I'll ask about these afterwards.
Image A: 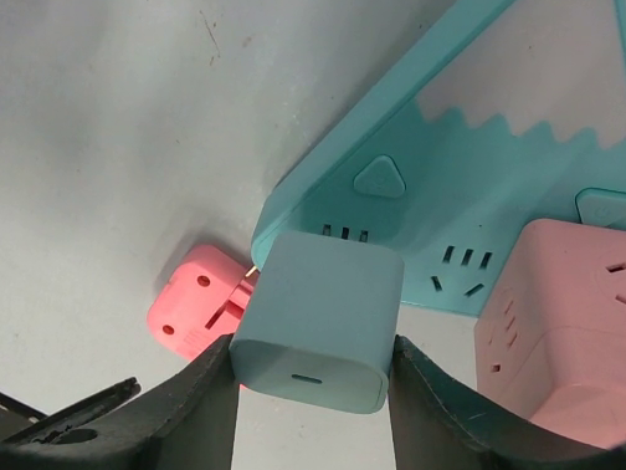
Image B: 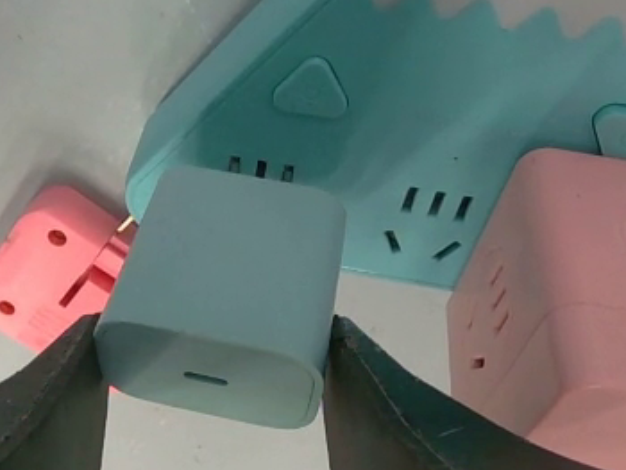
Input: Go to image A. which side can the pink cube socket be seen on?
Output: right
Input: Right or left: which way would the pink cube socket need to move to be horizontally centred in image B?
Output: left
